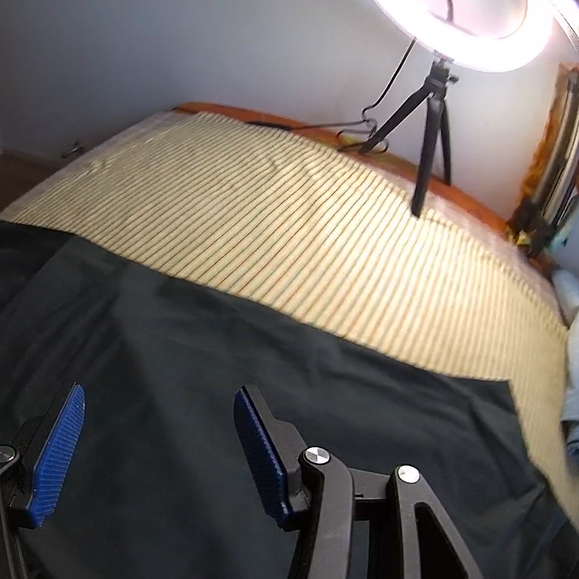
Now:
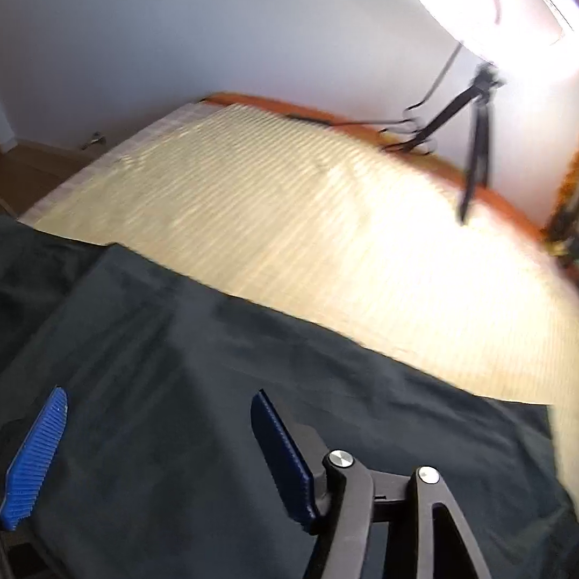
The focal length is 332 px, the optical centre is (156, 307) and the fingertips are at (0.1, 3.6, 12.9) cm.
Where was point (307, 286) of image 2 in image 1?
[249, 269]
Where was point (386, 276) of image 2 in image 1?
[329, 261]
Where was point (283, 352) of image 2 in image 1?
[219, 326]
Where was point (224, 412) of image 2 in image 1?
[160, 380]
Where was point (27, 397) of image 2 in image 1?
out of view
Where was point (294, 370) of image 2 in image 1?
[231, 343]
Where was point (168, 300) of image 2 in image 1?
[116, 282]
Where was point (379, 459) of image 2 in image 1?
[317, 427]
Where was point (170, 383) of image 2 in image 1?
[113, 352]
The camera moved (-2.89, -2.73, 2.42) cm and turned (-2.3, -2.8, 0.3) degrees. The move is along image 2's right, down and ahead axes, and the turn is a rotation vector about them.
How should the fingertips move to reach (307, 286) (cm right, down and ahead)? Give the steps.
Match in image 1: (249, 269)
Lens distortion: too large to triangulate
Depth by eye ≈ 24.9 cm
Right of the camera ≈ 12.2 cm
Down from the camera ≈ -1.7 cm
Offset = (right, down, depth) - fingertips = (12.2, -1.7, 24.9) - (0.1, 3.6, 12.9) = (12.1, -5.3, 12.0) cm
Between the fingers? no
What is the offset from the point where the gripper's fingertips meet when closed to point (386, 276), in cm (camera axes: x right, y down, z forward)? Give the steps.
Match in image 1: (329, 261)
Lens distortion: too large to triangulate
Depth by eye ≈ 23.7 cm
Right of the camera ≈ 20.0 cm
Down from the camera ≈ -2.7 cm
Offset = (right, down, depth) - fingertips = (20.0, -2.7, 23.7) - (0.1, 3.6, 12.9) = (19.9, -6.3, 10.8) cm
Between the fingers? no
